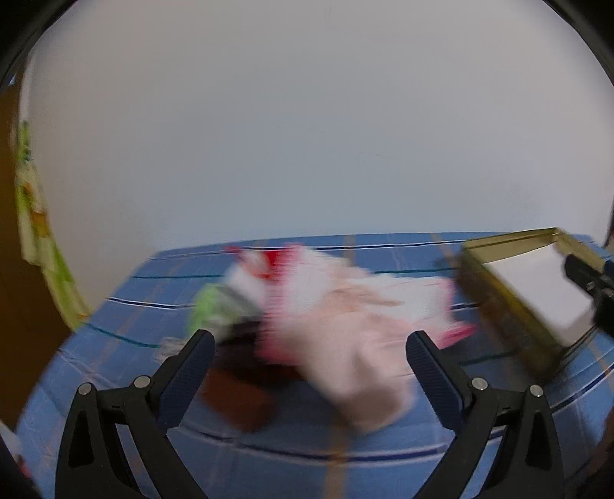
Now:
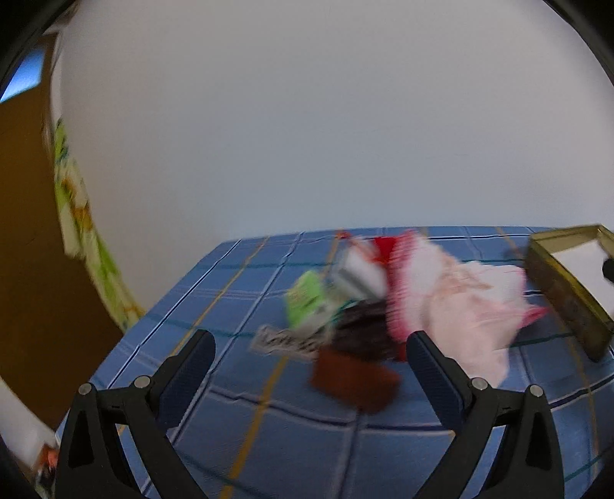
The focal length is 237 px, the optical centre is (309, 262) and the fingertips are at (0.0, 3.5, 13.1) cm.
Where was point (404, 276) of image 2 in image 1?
[279, 295]
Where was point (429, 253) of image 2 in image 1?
[316, 268]
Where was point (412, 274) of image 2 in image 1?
[290, 292]
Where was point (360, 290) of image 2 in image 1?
[241, 307]
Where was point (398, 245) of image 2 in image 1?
[280, 260]
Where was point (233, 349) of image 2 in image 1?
[138, 359]
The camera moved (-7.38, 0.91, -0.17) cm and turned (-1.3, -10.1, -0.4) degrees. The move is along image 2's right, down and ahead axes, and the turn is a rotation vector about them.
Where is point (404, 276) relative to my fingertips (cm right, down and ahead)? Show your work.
Match in image 1: (279, 295)
Lens distortion: too large to triangulate
Depth ≈ 19.5 cm
Right of the camera ≈ 8.3 cm
Down from the camera ≈ 1.2 cm
Offset = (right, down, depth) - fingertips = (8.3, 1.2, 19.5) - (0.0, 3.5, 13.1) = (8.3, -2.3, 6.4) cm
Between the fingers? no
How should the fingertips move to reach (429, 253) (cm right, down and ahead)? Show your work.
Match in image 1: (316, 268)
Lens distortion: too large to triangulate
Depth ≈ 20.7 cm
Right of the camera ≈ 11.7 cm
Down from the camera ≈ -0.9 cm
Offset = (right, down, depth) - fingertips = (11.7, -0.9, 20.7) - (0.0, 3.5, 13.1) = (11.7, -4.4, 7.6) cm
Between the fingers? no
